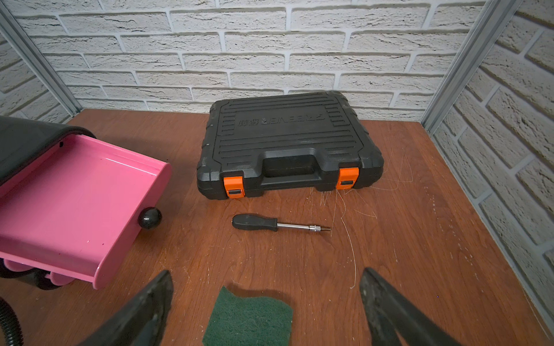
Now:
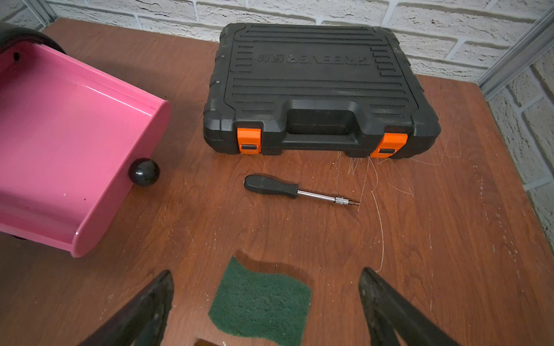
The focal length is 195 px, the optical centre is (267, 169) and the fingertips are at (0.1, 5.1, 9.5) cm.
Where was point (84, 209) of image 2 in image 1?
[103, 251]
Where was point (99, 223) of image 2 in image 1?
[114, 262]
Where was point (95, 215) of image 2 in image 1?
[111, 253]
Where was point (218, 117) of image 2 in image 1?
[208, 170]
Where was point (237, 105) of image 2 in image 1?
[222, 160]
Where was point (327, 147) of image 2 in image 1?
[298, 185]
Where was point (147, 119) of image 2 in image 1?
[153, 178]
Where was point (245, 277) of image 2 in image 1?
[233, 303]
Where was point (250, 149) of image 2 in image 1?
[236, 193]
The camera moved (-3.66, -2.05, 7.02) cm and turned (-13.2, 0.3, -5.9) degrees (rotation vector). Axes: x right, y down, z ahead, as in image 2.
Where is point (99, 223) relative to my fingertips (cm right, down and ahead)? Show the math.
Same point in image 1: (114, 262)
Lens distortion: small, but non-square pixels can throw off triangulation
Estimated depth ≈ 19.9 cm
Right of the camera ≈ -17.2 cm
Down from the camera ≈ 5.1 cm
From the fingertips = (right, down, depth) - fingertips = (-17.2, 5.1, 19.9) - (0.1, 5.1, 9.5) = (-17.3, 0.0, 10.4) cm
Between the fingers? no
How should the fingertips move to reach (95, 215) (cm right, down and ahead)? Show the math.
Same point in image 1: (111, 253)
Lens distortion: small, but non-square pixels can throw off triangulation
Estimated depth ≈ 18.7 cm
Right of the camera ≈ -16.5 cm
Down from the camera ≈ 4.1 cm
From the fingertips = (right, down, depth) - fingertips = (-16.5, 4.1, 18.7) - (0.1, 5.1, 9.5) = (-16.6, -1.0, 9.2) cm
Between the fingers? no
